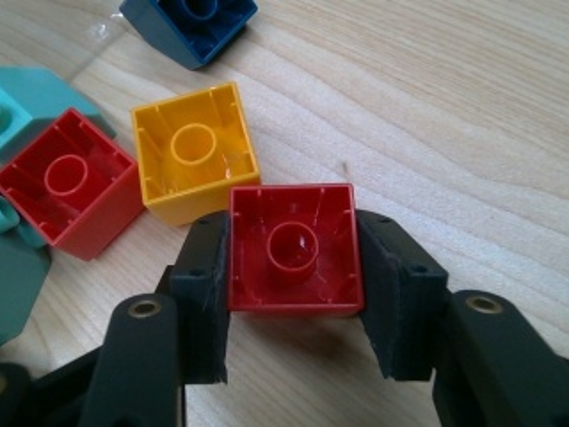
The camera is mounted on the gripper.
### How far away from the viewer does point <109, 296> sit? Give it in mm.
Approx. 114 millimeters.

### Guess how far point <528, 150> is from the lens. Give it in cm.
Approx. 12.6 centimeters.

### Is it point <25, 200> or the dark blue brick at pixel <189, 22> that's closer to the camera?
Point <25, 200>.

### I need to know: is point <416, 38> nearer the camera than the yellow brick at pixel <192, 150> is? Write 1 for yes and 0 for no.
0

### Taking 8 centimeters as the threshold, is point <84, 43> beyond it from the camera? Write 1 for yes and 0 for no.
1

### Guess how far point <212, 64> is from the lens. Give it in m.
Approx. 0.143 meters.

